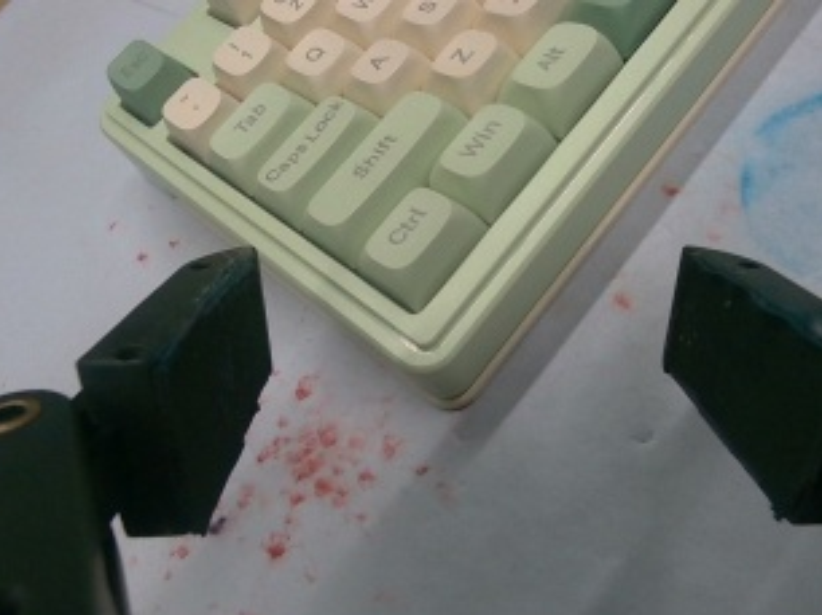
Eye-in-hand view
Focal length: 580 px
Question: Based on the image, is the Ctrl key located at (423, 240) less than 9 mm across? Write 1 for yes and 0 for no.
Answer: 0

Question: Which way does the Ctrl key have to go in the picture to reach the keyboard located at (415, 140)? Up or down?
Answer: up

